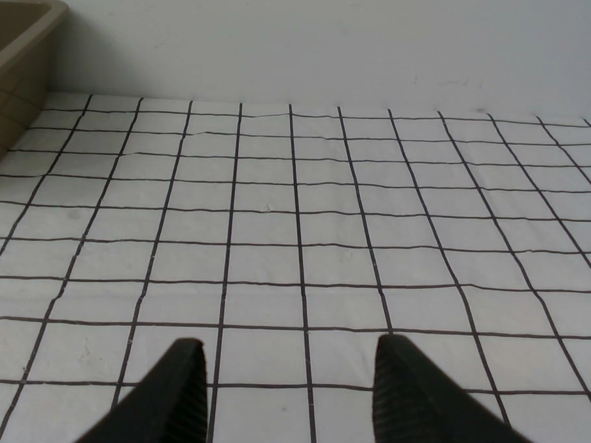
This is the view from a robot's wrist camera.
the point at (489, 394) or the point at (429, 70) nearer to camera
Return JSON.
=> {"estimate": "point at (489, 394)"}
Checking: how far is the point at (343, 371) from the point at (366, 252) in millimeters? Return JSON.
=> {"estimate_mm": 107}
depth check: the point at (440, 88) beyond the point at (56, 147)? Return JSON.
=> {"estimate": true}
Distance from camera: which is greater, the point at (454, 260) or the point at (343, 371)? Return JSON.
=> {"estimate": "point at (454, 260)"}
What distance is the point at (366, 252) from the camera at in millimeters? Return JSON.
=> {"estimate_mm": 395}
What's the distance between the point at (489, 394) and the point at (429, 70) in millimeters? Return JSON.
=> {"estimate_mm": 352}
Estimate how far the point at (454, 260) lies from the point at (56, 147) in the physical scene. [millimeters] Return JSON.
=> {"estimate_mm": 328}
